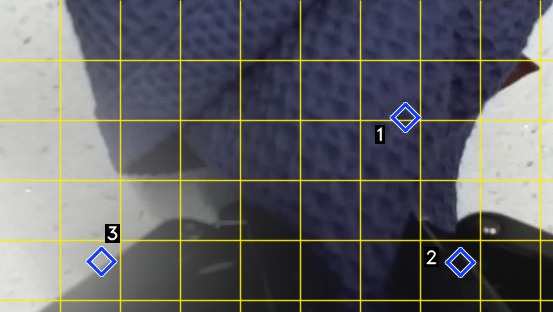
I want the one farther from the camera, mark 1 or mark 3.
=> Mark 3 lies farther out.
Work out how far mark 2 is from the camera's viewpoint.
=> It's roughly 11.1 cm from the lens.
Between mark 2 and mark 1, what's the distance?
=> ~3.1 cm
